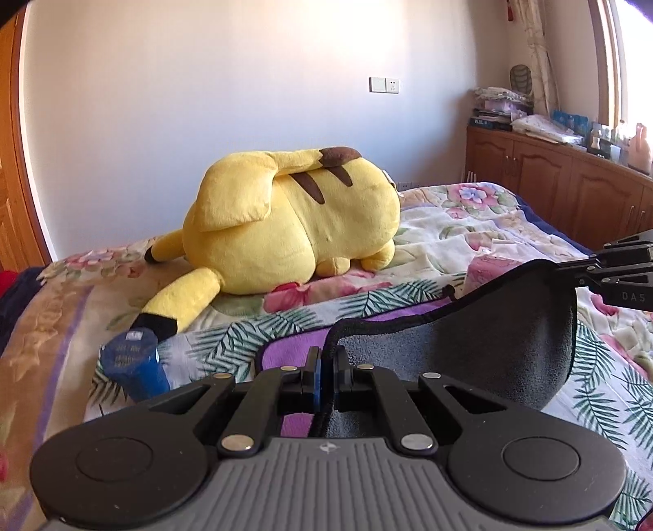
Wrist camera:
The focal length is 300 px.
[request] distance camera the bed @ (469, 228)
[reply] 69.0 cm
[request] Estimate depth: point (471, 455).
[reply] 5.3 cm
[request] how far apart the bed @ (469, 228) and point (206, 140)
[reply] 118.9 cm
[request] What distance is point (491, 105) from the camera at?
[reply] 135.2 cm
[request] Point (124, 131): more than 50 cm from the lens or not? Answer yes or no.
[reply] Yes
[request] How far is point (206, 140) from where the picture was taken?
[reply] 122.2 cm
